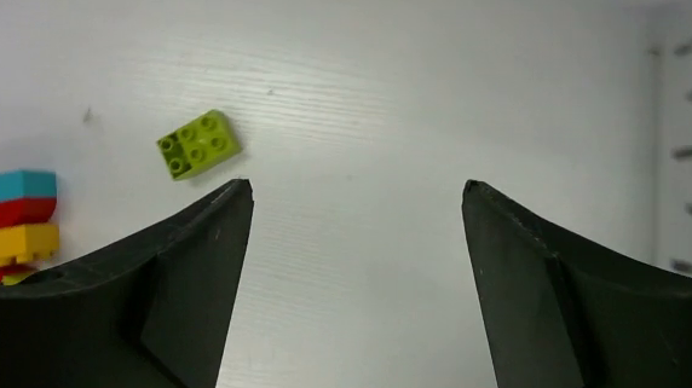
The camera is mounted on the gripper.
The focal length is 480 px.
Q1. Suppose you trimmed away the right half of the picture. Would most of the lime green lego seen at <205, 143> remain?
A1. yes

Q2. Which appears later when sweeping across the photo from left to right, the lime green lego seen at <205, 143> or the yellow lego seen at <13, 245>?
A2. the lime green lego

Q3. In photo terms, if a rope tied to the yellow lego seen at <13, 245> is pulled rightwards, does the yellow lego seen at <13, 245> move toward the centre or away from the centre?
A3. toward the centre

